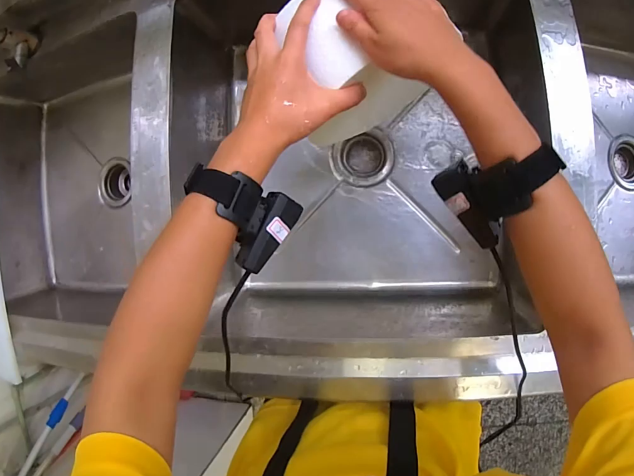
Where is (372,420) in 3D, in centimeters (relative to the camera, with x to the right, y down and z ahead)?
(6.6, 21.5, 41.7)

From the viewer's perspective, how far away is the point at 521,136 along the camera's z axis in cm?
22.4

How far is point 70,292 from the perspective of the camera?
0.803 m

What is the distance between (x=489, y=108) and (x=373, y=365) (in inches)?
13.13

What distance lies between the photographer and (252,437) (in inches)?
19.35

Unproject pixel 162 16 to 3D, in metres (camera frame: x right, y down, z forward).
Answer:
(-0.224, -0.327, 0.464)

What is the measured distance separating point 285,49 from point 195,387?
1.438 feet

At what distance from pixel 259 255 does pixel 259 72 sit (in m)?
0.153

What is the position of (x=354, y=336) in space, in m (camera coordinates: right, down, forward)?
(0.048, 0.126, 0.484)

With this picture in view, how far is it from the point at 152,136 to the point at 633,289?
86.8 cm

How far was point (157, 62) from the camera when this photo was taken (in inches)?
18.58

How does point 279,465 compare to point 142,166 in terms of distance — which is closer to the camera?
point 279,465

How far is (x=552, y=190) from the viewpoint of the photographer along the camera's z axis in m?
0.222

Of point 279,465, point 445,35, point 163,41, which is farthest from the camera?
point 163,41

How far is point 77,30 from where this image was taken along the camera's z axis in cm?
51.3

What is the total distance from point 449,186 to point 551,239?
0.311ft

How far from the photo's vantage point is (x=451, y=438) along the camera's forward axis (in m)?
0.392

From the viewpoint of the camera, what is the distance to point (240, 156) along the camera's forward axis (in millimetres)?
277

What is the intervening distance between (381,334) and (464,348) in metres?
0.109

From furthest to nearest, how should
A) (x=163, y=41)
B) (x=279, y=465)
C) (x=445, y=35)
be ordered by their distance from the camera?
(x=163, y=41) > (x=279, y=465) > (x=445, y=35)

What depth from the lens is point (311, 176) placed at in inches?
27.51

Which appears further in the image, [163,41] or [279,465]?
[163,41]

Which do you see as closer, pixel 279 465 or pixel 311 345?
pixel 279 465
